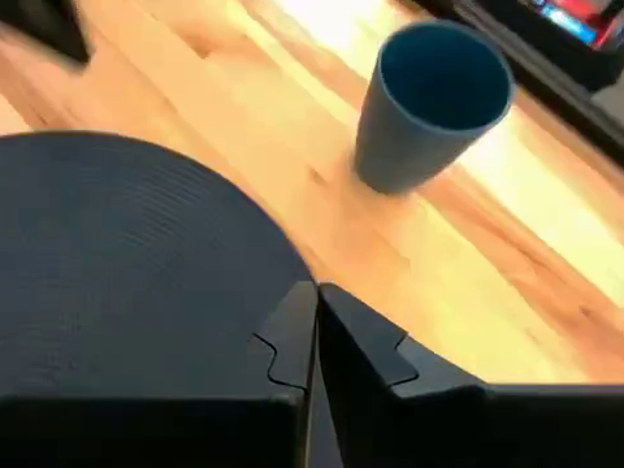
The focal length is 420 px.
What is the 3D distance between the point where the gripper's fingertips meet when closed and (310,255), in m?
0.190

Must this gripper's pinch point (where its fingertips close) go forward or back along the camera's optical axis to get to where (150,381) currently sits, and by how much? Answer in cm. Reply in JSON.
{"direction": "forward", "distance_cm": 14.5}

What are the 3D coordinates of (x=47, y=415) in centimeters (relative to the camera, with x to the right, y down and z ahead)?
(-2.1, 1.5, 3.2)

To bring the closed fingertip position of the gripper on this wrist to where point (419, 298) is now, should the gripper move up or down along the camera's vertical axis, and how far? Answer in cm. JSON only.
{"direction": "down", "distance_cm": 2.7}

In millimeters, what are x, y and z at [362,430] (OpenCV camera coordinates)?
(8, 32, 70)

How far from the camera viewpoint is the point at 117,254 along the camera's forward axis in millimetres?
279

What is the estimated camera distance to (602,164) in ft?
1.202

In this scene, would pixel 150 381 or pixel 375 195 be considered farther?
pixel 375 195

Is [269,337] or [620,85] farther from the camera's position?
[620,85]

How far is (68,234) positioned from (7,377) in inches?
3.74

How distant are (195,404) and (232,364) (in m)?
0.031

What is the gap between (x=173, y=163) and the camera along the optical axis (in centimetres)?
30.8

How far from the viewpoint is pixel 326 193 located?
0.319m

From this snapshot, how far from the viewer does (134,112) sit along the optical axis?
319 mm

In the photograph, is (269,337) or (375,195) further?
(375,195)

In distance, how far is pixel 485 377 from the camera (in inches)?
11.36

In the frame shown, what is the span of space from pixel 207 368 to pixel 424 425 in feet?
0.781

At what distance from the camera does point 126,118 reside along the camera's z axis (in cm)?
31.6

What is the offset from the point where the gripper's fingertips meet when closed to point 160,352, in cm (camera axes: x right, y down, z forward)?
(-10.0, 5.7, 15.1)

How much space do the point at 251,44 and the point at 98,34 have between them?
5.03 inches

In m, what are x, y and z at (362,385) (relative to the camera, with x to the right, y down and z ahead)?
(0.008, 0.024, 0.068)

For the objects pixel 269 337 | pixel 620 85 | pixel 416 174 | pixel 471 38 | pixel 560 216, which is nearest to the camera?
pixel 269 337

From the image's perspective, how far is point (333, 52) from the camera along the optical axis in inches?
14.52

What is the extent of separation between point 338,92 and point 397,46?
10.0 cm

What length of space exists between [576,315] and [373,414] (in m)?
0.312

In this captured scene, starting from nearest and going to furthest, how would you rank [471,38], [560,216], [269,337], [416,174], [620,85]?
[269,337]
[471,38]
[416,174]
[560,216]
[620,85]

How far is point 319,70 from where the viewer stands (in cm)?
36.0
